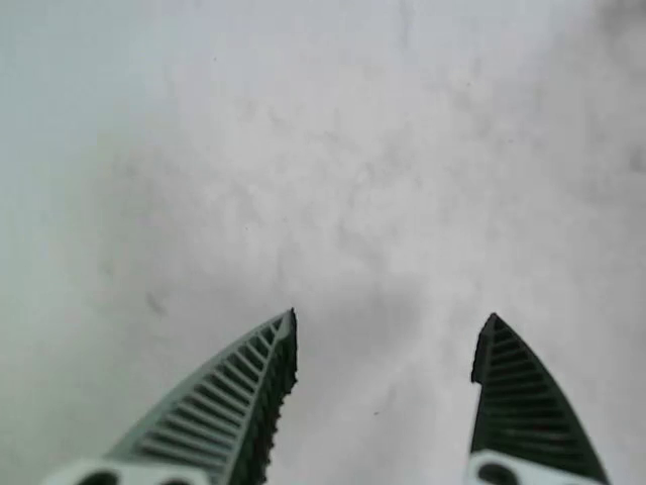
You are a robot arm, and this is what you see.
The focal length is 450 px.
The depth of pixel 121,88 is twenty centimetres.
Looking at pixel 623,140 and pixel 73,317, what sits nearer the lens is pixel 623,140.
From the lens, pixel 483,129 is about sixteen centimetres away.
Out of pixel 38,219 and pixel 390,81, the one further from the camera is pixel 38,219.
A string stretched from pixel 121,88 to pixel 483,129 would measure fifteen centimetres.
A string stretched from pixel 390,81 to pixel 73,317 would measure sixteen centimetres.
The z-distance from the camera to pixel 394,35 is seventeen centimetres.
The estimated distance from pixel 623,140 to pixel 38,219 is twenty-three centimetres.
